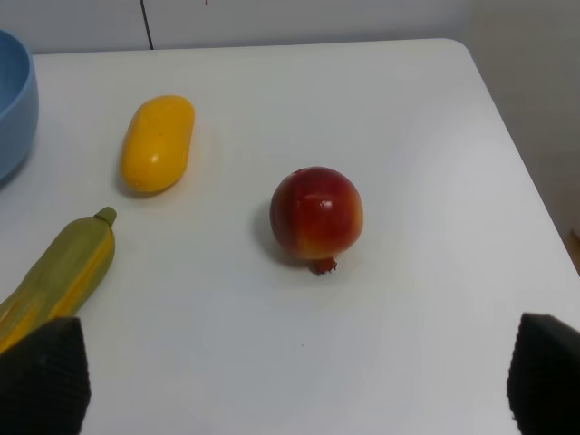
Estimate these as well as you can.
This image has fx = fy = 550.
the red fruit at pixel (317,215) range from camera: 43 centimeters
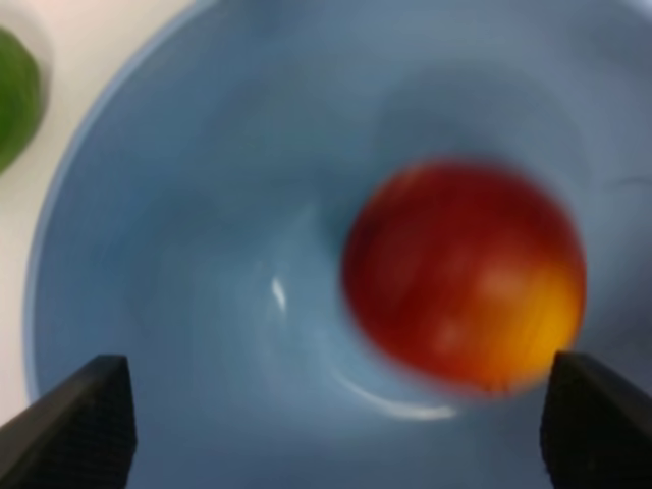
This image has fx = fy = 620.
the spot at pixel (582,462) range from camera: 11 centimeters
